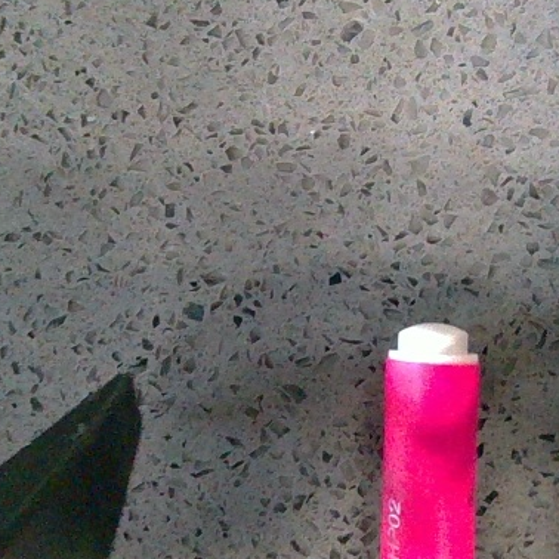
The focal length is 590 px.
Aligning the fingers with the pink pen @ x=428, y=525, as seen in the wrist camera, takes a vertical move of 7 mm down.
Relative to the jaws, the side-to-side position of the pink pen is 10 mm to the right.
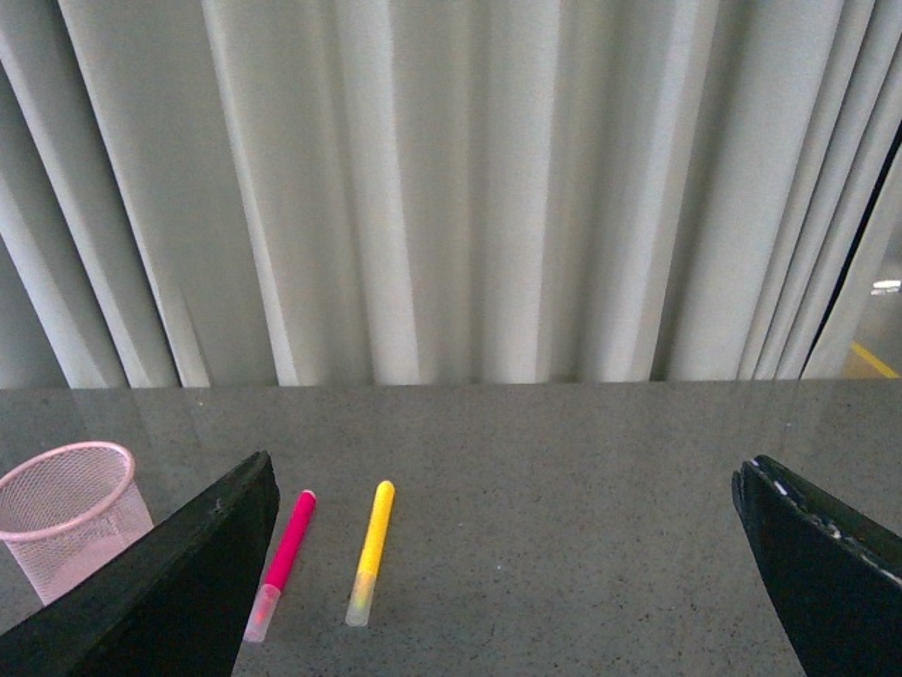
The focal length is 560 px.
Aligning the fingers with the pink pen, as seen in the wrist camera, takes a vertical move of 285 mm down.
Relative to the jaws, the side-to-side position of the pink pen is 139 mm to the left.
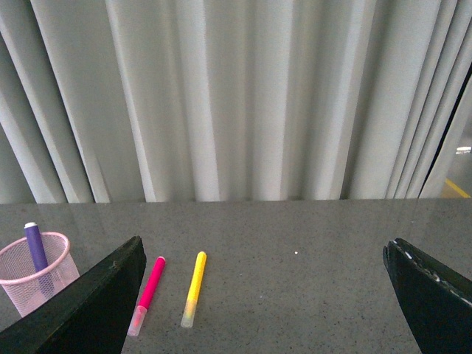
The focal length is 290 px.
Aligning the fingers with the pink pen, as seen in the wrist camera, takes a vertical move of 282 mm down.
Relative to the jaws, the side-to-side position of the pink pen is 136 mm to the left.
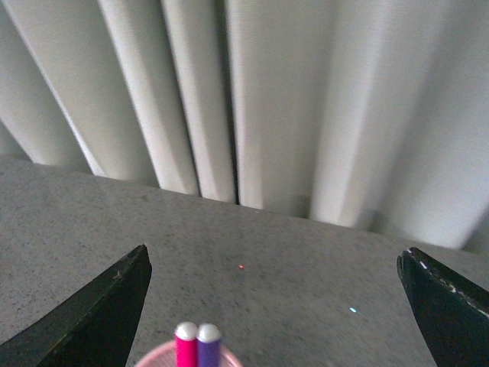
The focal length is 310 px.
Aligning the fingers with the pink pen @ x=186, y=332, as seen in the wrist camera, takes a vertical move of 111 mm down.
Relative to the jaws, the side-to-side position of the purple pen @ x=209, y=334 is 31 mm to the left.
